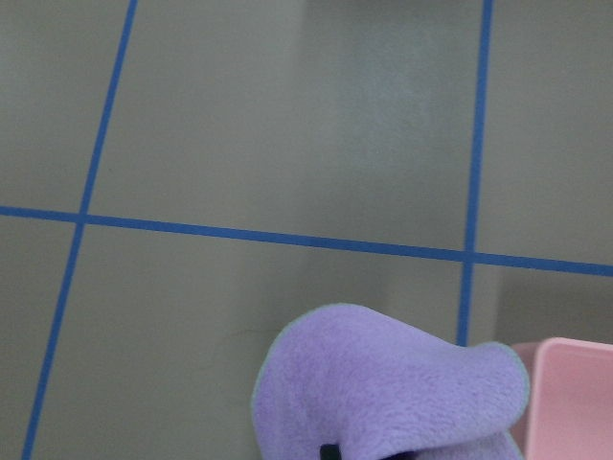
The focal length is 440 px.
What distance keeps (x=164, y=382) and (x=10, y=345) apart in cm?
17.7

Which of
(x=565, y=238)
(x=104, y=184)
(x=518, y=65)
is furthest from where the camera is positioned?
(x=104, y=184)

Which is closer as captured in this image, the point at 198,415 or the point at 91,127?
the point at 198,415

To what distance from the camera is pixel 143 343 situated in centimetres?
44.2

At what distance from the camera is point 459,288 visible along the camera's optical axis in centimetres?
41.2

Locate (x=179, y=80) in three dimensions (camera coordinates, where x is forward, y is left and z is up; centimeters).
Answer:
(49.3, 14.3, 16.4)

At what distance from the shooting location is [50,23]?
1.752ft

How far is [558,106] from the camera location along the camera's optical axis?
0.431 m

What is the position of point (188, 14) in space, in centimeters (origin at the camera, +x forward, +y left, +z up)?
(50.8, 13.7, 24.5)

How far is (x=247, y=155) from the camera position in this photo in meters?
0.465

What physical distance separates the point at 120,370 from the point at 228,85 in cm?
31.6

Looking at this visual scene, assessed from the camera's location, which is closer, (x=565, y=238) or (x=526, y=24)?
(x=565, y=238)

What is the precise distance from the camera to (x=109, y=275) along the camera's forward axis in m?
0.461

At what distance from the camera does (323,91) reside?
18.40 inches

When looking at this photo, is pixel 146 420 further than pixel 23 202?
No

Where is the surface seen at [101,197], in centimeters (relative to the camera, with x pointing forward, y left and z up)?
(47.9, 22.4, 3.3)

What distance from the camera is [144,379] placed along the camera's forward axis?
0.435 m

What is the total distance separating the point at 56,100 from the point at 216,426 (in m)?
0.404

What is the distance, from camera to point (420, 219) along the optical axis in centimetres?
42.9

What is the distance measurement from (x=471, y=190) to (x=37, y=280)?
1.501ft

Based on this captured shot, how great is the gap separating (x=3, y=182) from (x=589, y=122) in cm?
62.2

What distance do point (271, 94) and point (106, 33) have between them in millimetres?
220

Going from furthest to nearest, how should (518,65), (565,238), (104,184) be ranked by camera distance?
(104,184) → (518,65) → (565,238)
